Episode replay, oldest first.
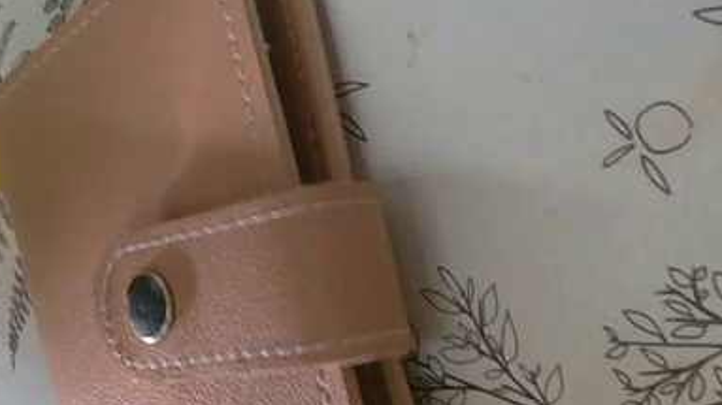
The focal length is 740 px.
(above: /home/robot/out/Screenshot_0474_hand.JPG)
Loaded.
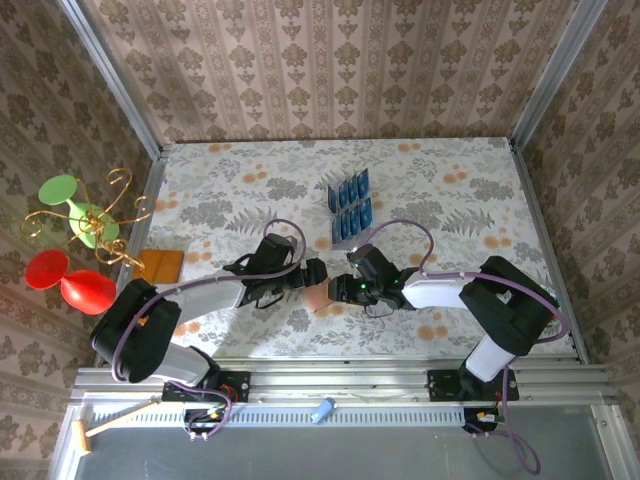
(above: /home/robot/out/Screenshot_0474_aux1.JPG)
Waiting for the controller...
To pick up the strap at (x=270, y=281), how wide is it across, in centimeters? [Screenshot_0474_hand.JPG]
2.1
